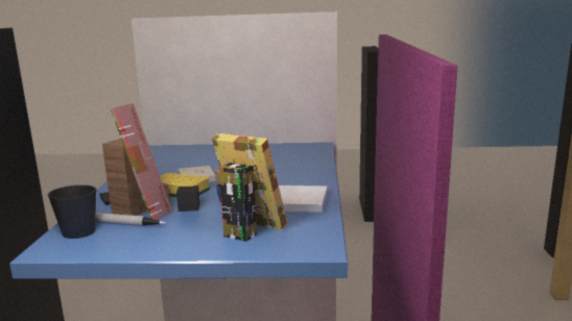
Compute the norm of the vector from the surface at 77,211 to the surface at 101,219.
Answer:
8.5 cm.
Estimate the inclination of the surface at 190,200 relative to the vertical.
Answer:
0 degrees.
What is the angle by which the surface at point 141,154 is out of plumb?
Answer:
18 degrees.
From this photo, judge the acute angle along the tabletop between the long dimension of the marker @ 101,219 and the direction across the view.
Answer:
16 degrees.
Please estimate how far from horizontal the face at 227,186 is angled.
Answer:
90 degrees.
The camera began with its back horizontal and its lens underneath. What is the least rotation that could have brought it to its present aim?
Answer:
76 degrees.
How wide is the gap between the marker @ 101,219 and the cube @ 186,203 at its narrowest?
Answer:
8.1 cm.
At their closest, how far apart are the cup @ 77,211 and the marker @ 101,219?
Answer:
1.7 cm.
